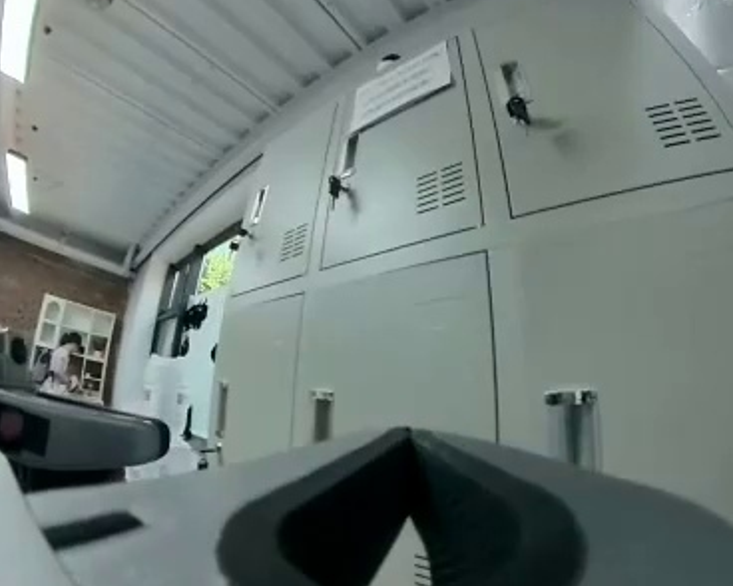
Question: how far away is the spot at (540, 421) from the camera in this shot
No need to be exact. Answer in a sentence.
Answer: Relative to the camera, the spot at (540, 421) sits at a depth of 0.22 m.

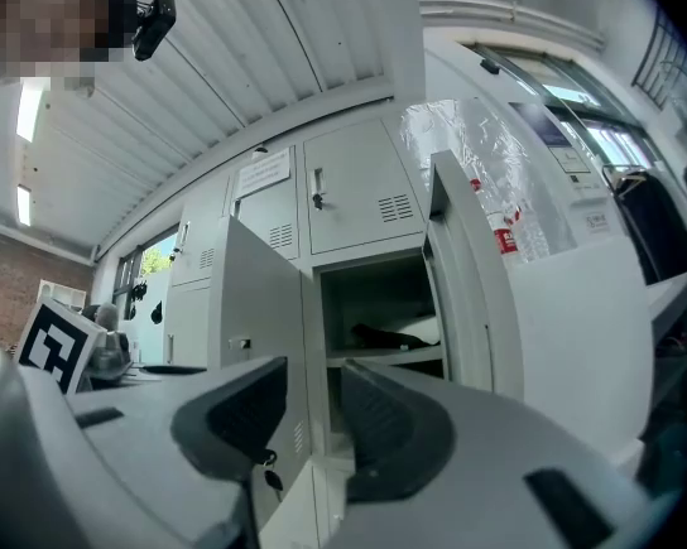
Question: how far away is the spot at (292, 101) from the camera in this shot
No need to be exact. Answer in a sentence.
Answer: Relative to the camera, the spot at (292, 101) sits at a depth of 1.15 m.

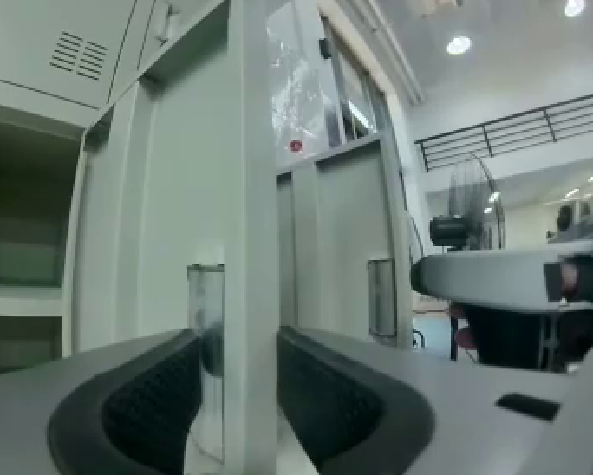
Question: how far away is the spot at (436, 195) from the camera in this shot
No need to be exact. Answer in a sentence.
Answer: Relative to the camera, the spot at (436, 195) sits at a depth of 5.65 m.

